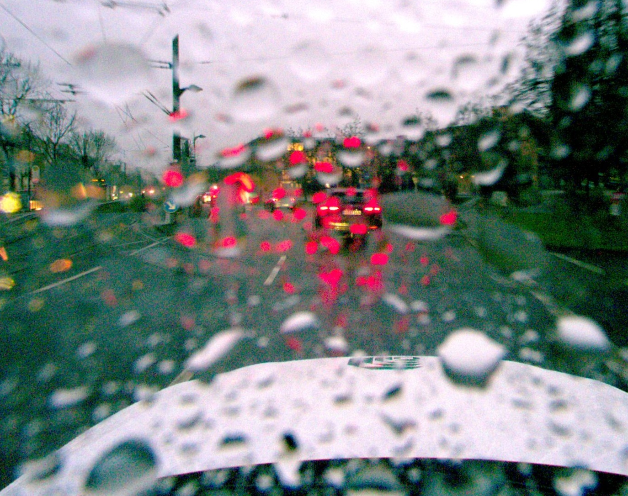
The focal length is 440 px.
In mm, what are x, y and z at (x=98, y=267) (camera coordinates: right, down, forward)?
(-4264, 326, 9793)

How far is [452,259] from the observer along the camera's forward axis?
908cm

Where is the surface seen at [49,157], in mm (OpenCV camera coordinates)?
(-22865, -8073, 41873)

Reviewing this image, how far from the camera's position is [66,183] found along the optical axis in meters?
44.9

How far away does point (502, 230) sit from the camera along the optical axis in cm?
1492

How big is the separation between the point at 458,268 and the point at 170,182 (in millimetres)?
14885

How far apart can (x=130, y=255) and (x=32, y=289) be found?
39.1ft

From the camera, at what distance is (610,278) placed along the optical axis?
20.8 feet

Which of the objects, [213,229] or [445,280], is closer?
[445,280]

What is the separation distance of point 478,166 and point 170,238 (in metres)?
23.7

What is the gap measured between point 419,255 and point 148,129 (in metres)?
13.9

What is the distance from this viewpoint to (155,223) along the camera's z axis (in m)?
19.7

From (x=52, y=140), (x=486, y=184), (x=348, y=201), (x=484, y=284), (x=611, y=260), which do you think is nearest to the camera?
(x=484, y=284)

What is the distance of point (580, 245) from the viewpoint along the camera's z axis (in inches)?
395

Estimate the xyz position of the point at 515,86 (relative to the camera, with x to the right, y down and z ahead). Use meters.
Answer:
(6.80, -5.36, 13.63)

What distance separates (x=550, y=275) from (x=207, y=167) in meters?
15.9

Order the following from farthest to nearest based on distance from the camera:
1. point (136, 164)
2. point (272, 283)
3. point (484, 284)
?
point (136, 164) > point (272, 283) > point (484, 284)

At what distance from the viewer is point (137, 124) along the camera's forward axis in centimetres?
1884

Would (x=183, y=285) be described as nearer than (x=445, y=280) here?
No

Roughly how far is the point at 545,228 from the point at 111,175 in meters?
16.6

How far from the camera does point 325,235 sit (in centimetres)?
1158

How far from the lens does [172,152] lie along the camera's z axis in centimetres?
1950

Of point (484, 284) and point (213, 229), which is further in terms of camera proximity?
point (213, 229)
